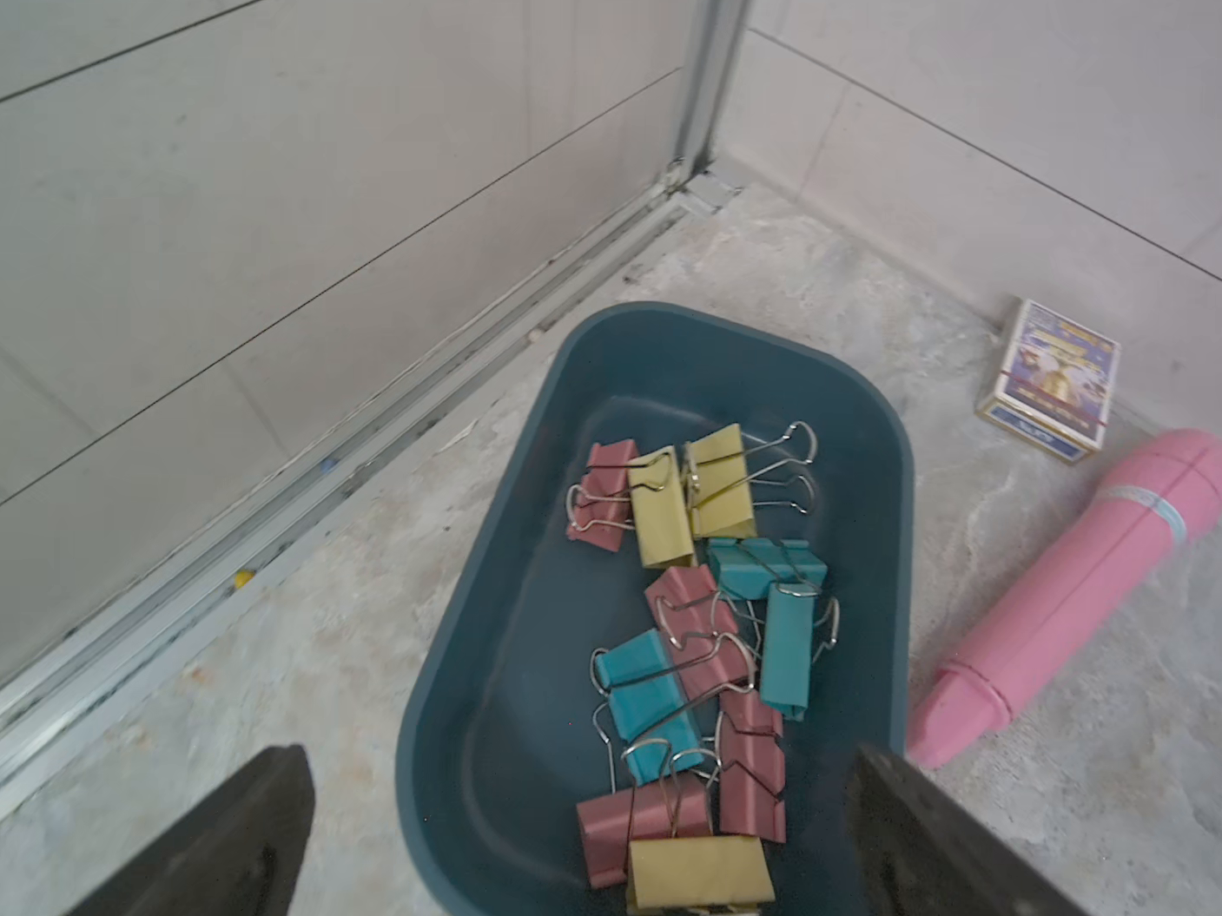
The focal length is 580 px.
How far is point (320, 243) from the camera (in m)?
0.27
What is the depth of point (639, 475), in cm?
28.1
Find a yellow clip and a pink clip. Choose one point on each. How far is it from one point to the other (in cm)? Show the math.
Yellow clip: pixel (704, 873), depth ≈ 20.2 cm
Pink clip: pixel (630, 815), depth ≈ 21.5 cm
Gap across the image ≈ 2.7 cm
Depth gap = 21.5 - 20.2 = 1.3 cm
Straight-line distance = √(gap across the image² + depth gap²) = √(2.7² + 1.3²) = 3.0 cm
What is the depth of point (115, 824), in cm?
22.0
